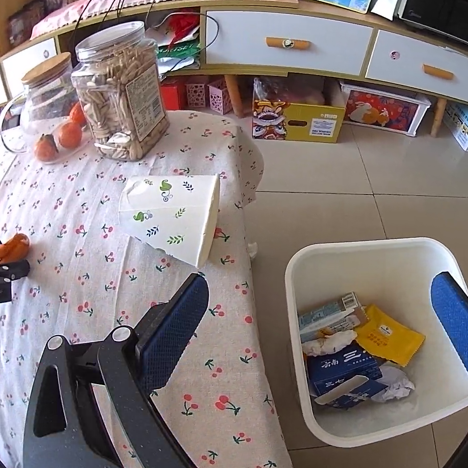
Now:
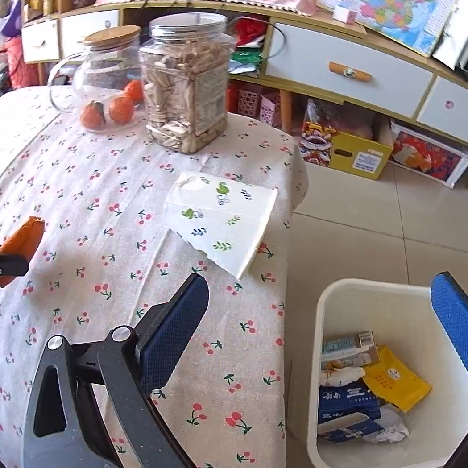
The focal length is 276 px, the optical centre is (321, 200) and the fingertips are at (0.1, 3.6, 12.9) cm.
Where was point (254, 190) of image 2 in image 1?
[196, 180]
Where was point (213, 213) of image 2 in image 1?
[161, 211]
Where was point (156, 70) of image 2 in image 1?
[89, 91]
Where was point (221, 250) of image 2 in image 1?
[175, 244]
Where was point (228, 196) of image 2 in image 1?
[171, 192]
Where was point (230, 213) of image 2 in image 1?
[176, 207]
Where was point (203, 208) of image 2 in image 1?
[151, 208]
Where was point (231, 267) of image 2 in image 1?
[188, 258]
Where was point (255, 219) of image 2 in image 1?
[199, 207]
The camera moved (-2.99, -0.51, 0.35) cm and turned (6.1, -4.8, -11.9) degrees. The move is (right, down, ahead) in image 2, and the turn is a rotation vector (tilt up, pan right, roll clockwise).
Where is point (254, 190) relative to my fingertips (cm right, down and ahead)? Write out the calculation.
Match in image 1: (196, 180)
Lens distortion: too large to triangulate
Estimated depth ≈ 22.2 cm
Right of the camera = (x - centre x) * depth / focal length = (254 - 321) * 22.2 / 276 = -5.4 cm
Down from the camera = (y - centre y) * depth / focal length = (190 - 200) * 22.2 / 276 = -0.8 cm
Offset = (right, down, depth) - fingertips = (-5.4, -0.8, 22.2) - (0.1, 3.6, 12.9) = (-5.5, -4.4, 9.3) cm
Would closing now pinch that exact spot? no
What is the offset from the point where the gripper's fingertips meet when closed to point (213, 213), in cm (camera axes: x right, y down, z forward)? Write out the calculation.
Match in image 1: (161, 211)
Lens distortion: too large to triangulate
Estimated depth ≈ 19.7 cm
Right of the camera ≈ -8.1 cm
Down from the camera ≈ 1.0 cm
Offset = (right, down, depth) - fingertips = (-8.1, 1.0, 19.7) - (0.1, 3.6, 12.9) = (-8.2, -2.6, 6.8) cm
Would closing now pinch that exact spot? no
